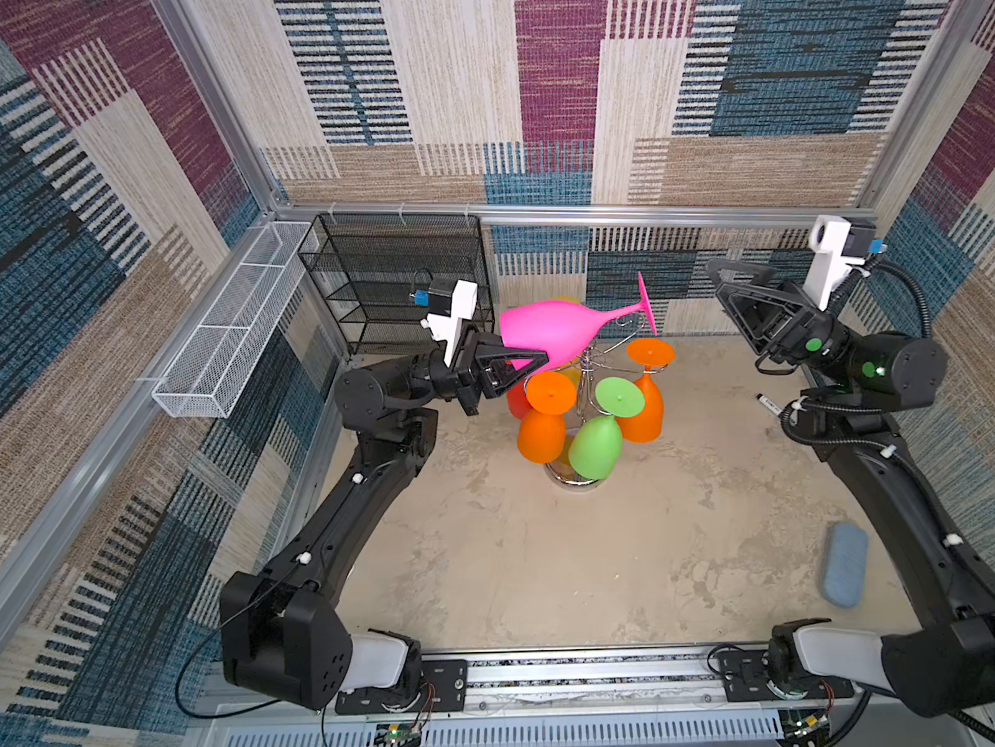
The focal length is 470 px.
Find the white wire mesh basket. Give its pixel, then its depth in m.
(206, 379), 0.713 m
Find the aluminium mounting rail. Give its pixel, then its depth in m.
(571, 693), 0.748 m
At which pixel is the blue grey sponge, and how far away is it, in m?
(841, 582), 0.833 m
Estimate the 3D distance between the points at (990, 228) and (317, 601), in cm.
100.4
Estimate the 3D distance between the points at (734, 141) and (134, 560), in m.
1.166
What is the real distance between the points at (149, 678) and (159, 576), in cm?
13.4
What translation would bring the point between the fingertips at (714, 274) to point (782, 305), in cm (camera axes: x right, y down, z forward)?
5.0, 4.0, -4.4
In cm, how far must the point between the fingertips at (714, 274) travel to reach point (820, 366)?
15.6
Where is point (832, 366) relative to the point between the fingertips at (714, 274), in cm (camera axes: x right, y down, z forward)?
13.1, 9.6, 1.1
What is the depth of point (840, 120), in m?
0.858
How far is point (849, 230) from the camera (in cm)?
44.3
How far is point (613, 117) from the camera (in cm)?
84.4
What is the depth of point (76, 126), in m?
0.567
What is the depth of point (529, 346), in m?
0.527
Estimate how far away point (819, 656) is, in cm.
61.1
